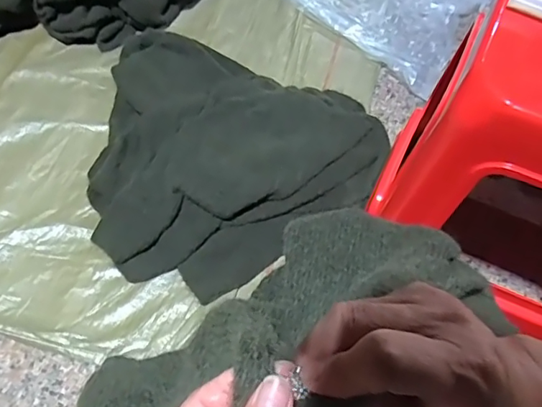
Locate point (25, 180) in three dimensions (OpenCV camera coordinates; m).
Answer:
(-0.508, -0.047, 1.051)

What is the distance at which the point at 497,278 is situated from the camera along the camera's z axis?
3.167 feet

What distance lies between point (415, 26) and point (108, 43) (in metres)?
0.75

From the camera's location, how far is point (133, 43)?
1.19m

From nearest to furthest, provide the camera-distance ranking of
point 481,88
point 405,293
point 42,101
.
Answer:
point 405,293 < point 481,88 < point 42,101

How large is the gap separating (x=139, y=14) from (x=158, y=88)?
8.96 inches

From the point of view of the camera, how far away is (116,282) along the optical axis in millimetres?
948

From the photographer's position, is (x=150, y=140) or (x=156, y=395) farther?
(x=150, y=140)

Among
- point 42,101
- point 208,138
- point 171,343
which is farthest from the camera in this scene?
point 42,101

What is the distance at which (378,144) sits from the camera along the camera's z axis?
1.07 meters

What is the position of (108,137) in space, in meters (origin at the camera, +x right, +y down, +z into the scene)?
(-0.350, -0.141, 1.091)

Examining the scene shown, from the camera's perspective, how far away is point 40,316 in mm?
909

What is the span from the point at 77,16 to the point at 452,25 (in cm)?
93.4

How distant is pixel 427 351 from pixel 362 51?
3.783ft

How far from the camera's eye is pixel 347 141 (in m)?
1.03

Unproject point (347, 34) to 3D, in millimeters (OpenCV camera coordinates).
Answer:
(189, -417, 1255)

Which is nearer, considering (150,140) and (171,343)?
(171,343)

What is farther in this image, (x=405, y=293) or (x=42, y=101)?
(x=42, y=101)

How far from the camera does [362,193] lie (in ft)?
3.33

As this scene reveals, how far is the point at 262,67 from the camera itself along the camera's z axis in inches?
47.14

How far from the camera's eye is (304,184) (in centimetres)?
96.1

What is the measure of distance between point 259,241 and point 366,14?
0.68 metres

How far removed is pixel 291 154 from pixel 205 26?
0.49m
